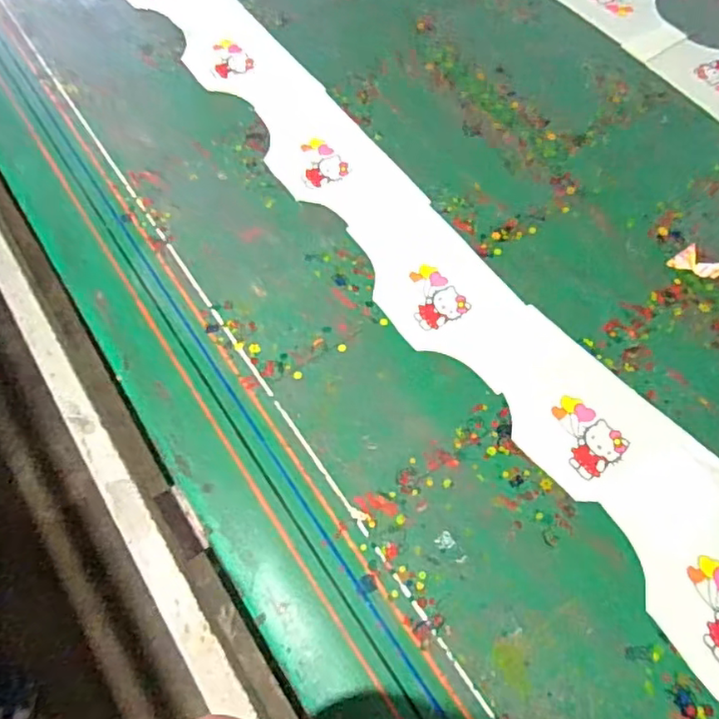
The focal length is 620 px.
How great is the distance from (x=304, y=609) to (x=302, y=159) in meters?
0.554

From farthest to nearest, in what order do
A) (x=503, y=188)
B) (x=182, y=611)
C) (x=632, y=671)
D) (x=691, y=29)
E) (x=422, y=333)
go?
1. (x=691, y=29)
2. (x=503, y=188)
3. (x=422, y=333)
4. (x=182, y=611)
5. (x=632, y=671)

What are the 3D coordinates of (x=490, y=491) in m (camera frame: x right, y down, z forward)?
(0.132, 0.131, 0.607)

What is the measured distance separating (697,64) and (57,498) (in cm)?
161.3

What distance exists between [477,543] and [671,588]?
0.183 meters

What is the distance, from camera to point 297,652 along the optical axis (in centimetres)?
56.2

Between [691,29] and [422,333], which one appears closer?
[422,333]

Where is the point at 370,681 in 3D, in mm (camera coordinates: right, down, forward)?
(12, 275, 543)

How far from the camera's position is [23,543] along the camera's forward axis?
1.470 metres

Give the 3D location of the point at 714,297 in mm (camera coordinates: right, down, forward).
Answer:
(420, -73, 686)

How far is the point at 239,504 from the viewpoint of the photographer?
2.050 feet

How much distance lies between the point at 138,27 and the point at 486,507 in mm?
889

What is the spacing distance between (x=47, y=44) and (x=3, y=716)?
1288 millimetres

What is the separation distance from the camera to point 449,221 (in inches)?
29.98

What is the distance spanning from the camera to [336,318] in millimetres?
710

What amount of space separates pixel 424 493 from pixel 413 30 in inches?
28.35

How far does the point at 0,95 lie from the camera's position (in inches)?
36.26

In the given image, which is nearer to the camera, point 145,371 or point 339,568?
point 339,568

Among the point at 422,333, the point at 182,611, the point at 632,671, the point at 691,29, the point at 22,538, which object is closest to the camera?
the point at 632,671

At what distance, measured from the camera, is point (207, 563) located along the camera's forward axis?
61.6 cm

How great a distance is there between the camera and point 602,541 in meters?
0.574

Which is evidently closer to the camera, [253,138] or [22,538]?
[253,138]

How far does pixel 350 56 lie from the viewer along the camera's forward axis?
0.918m
